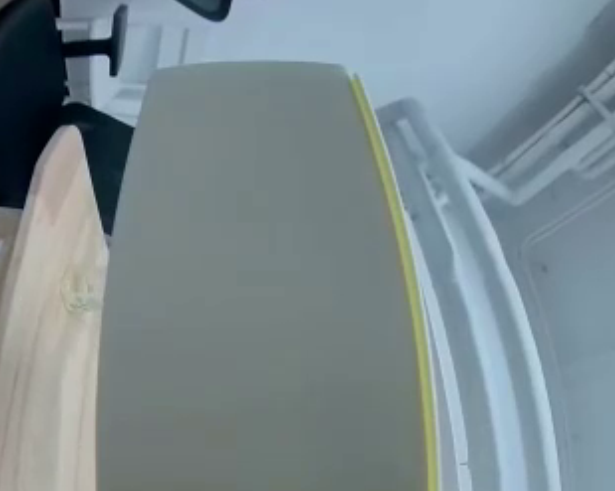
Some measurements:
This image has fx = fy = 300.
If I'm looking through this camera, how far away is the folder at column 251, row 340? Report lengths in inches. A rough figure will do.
3 in
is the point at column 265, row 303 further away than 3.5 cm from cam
yep
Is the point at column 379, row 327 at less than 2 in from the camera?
nope
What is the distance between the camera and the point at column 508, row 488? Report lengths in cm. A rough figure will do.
75 cm
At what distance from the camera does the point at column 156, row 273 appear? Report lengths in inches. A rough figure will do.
3 in
